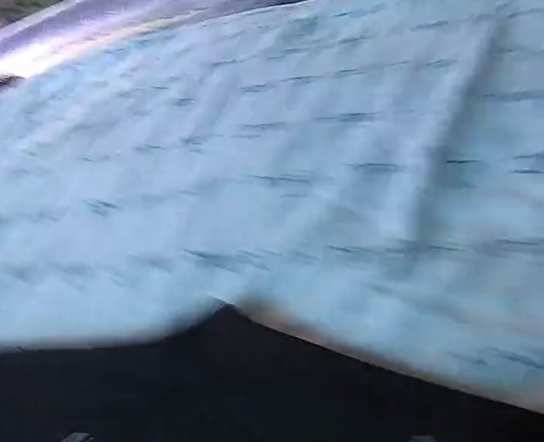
Relative to the camera, is the spot at (112, 29) farther off than the spot at (242, 90)?
Yes
Seen from the camera, which is farther off, the spot at (390, 399) or the spot at (398, 55)?
spot at (398, 55)
What is the depth value of the spot at (120, 336) in inches? A rough figure will do. Digits only.
11
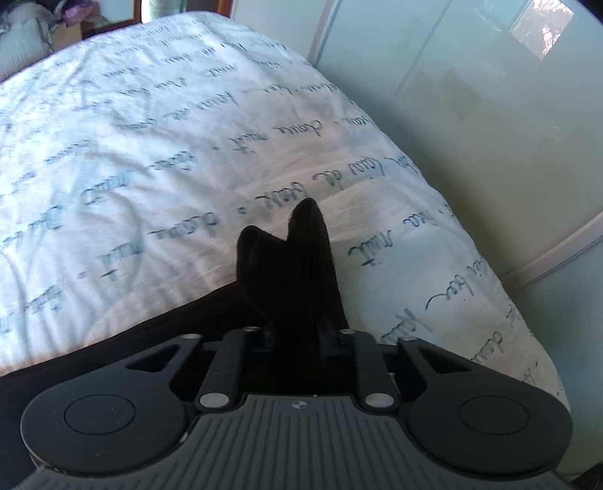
Relative to the camera, is the spot at (109, 339) farther off than the spot at (208, 104)?
No
Seen from the camera, which is farther off, the spot at (355, 407) or the spot at (95, 112)?
spot at (95, 112)
What is the depth value of the spot at (78, 127) in inches? A rough figure will do. Digits only.
7
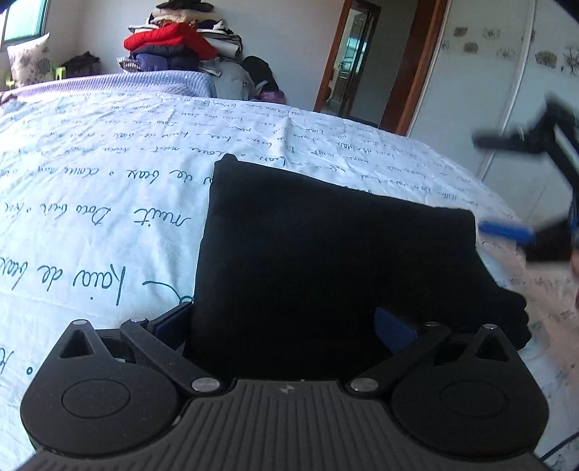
Relative to the camera, is the spot at (321, 70) farther off than the spot at (364, 34)?
No
Seen from the camera, which is farther off, the spot at (190, 335) or the spot at (455, 138)?
spot at (455, 138)
What is the depth value of the spot at (396, 45) in inches? A rough figure will do. Digits only.
115
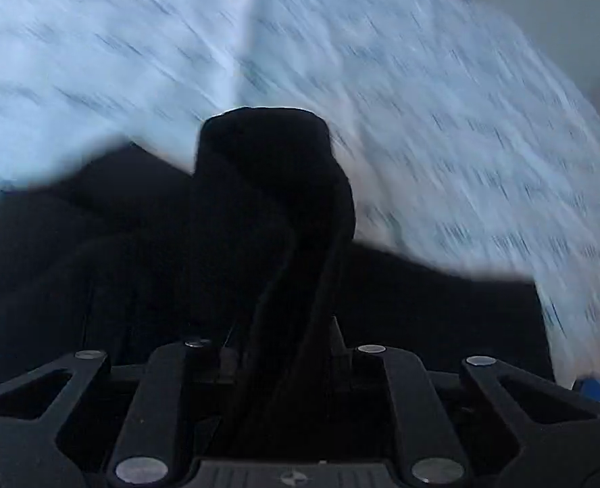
Relative to the camera, is the spot at (586, 282) farther off than the spot at (9, 154)?
Yes
Seen from the camera, which is farther off, the spot at (357, 96) or the spot at (379, 262)?
spot at (357, 96)
What is the depth value of the spot at (498, 432) in inches? A rough figure will do. Digits only.
3
